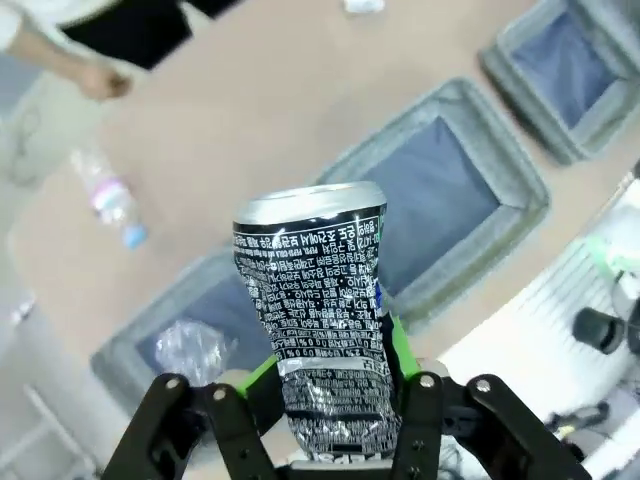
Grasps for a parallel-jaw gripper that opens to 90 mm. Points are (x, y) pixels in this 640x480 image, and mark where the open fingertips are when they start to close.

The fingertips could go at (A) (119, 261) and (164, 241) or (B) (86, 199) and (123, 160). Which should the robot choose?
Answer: B

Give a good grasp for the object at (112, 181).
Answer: [[89, 204], [134, 170]]

